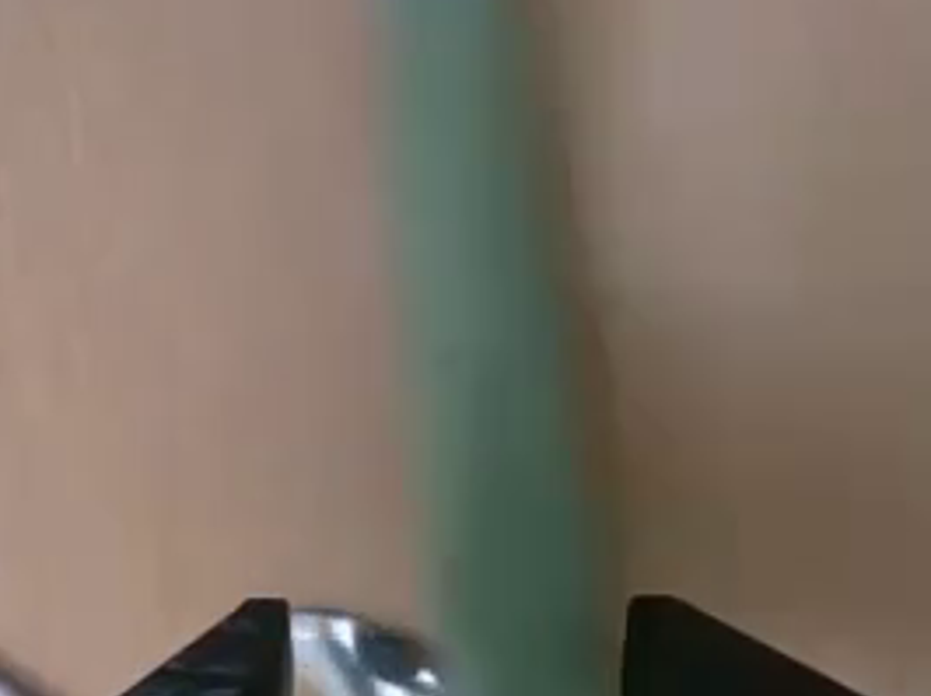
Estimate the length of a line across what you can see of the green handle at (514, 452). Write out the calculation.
True span: about 1.7 cm
Edges: (420, 465), (580, 444)
Span in pixels = sqrt((580 - 420)^2 + (465 - 444)^2) = 161 px
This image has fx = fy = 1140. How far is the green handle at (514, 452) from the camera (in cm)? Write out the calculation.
Distance from the camera = focal length * true span / span in pixels = 1140 * 1.7 / 161 = 12.0 cm
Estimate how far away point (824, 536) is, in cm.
10.5
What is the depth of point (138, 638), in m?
0.142
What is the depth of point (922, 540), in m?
0.102
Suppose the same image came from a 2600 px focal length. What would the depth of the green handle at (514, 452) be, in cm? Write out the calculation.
Distance from the camera = focal length * true span / span in pixels = 2600 * 1.7 / 161 = 27.5 cm
